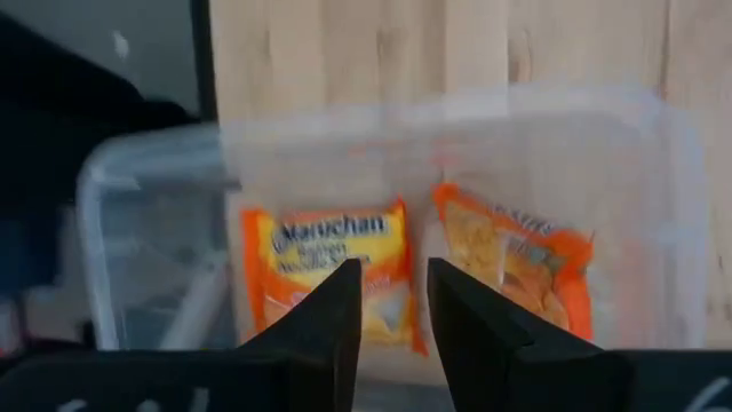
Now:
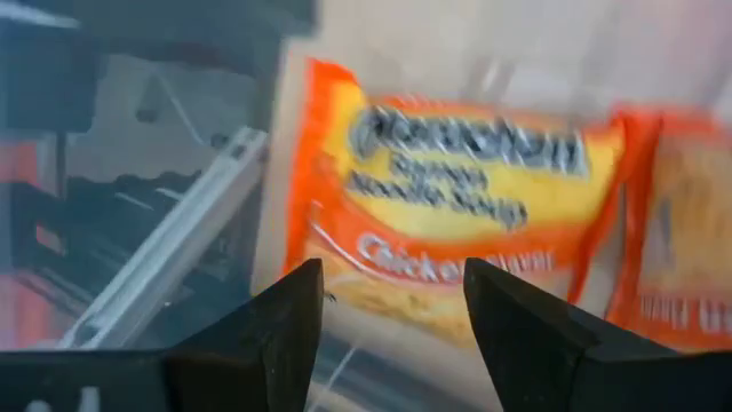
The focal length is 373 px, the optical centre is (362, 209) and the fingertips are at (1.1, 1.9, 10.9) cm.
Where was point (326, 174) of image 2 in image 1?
[264, 267]
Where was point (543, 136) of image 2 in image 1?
[366, 218]
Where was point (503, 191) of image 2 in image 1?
[356, 251]
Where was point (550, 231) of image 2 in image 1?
[384, 265]
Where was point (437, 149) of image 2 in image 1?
[317, 238]
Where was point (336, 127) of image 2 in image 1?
[264, 241]
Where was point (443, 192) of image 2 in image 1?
[326, 260]
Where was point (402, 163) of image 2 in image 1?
[302, 250]
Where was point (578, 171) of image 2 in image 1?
[386, 231]
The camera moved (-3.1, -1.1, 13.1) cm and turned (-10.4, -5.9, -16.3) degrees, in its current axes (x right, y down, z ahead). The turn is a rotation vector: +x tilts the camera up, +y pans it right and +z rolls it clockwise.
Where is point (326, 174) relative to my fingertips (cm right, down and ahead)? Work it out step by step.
In image 1: (264, 267)
Lens distortion: small, but the parallax is too slight for a reliable depth
Estimated depth ≈ 18.9 cm
Right of the camera = (x - centre x) * depth / focal length = (326 - 362) * 18.9 / 373 = -1.8 cm
Down from the camera = (y - centre y) * depth / focal length = (174 - 209) * 18.9 / 373 = -1.8 cm
Offset = (right, down, depth) - fingertips = (-1.8, -1.8, 18.9) - (1.1, 1.9, 10.9) = (-2.9, -3.7, 8.0) cm
Would closing now pinch that exact spot? no
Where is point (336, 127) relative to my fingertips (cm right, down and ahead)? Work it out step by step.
In image 1: (264, 241)
Lens distortion: small, but the parallax is too slight for a reliable depth
Estimated depth ≈ 18.3 cm
Right of the camera = (x - centre x) * depth / focal length = (336 - 362) * 18.3 / 373 = -1.3 cm
Down from the camera = (y - centre y) * depth / focal length = (127 - 209) * 18.3 / 373 = -4.0 cm
Offset = (right, down, depth) - fingertips = (-1.3, -4.0, 18.3) - (1.1, 1.9, 10.9) = (-2.4, -5.9, 7.4) cm
Would closing now pinch that exact spot? no
